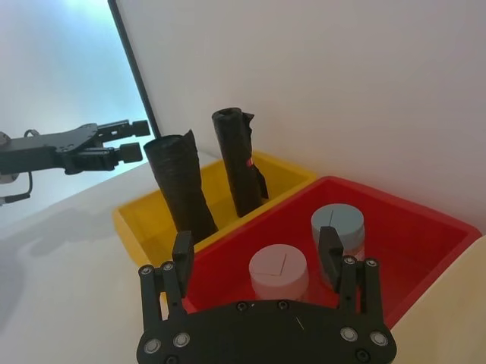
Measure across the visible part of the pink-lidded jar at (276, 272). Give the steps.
Actual size ≈ 4.8 cm
Endpoints: (249, 272), (307, 272)
Size in pixels = 307 - 249 = 58 px
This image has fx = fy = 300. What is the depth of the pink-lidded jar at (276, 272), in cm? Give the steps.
Distance from the camera = focal length × actual size / size in pixels = 300 × 4.8 / 58 = 24.8 cm
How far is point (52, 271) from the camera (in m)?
0.446
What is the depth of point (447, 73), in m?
0.258
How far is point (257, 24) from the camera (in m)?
0.416
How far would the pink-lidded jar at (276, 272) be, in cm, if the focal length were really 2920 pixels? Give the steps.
Distance from the camera = focal length × actual size / size in pixels = 2920 × 4.8 / 58 = 241.7 cm
